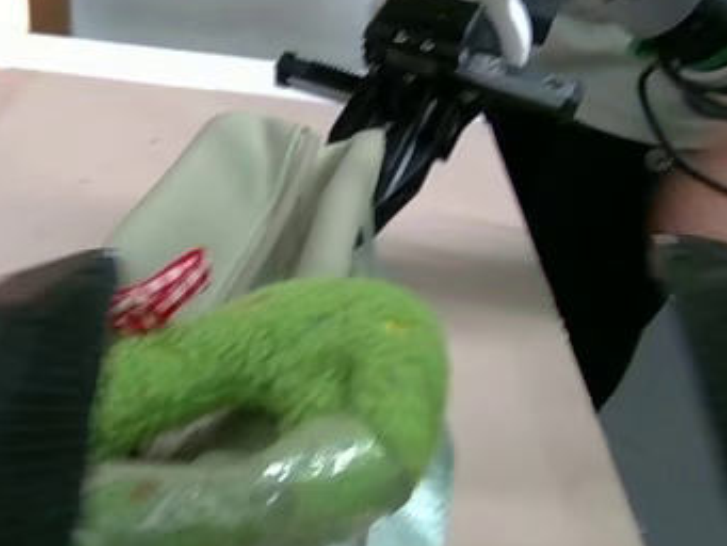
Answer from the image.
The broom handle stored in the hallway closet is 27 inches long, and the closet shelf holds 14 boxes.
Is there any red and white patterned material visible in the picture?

Yes, there is.

For this image, determine the depth of the point near [256, 378]. Roughly is fine.

13 cm

From this vantage point, how far off is pixel [209, 163]? Roughly is fine.

23 cm

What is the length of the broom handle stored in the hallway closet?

The broom handle is 27 inches long.

Give me the depth of pixel [540, 22]. Roughly is fine.

37 cm

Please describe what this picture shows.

A view from between two dark gripper fingers shows a fuzzy green item, clear plastic, a red and white patterned piece and a pale pouch-like item on a light tabletop, with a black mechanical device behind them.

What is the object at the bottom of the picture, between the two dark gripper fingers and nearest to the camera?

A fuzzy green plush item

